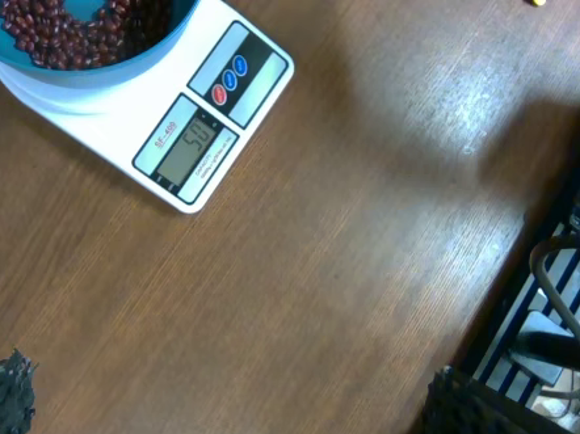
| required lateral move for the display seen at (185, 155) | left |
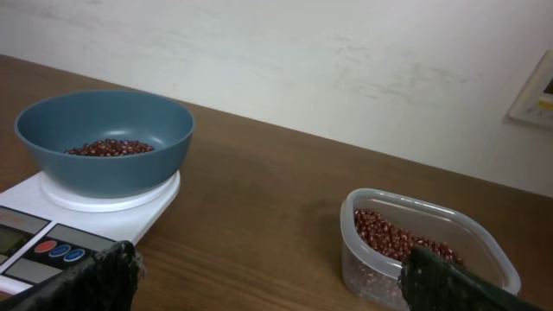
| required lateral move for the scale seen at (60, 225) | left |
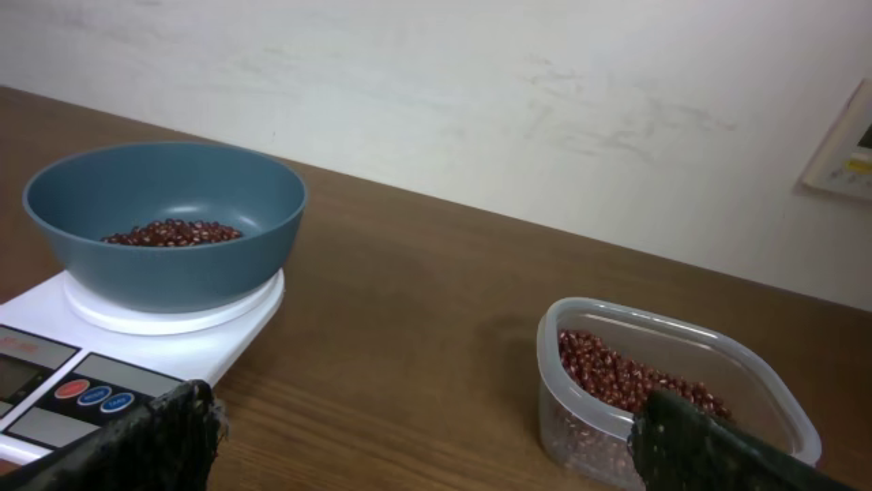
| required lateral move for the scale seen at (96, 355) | left |
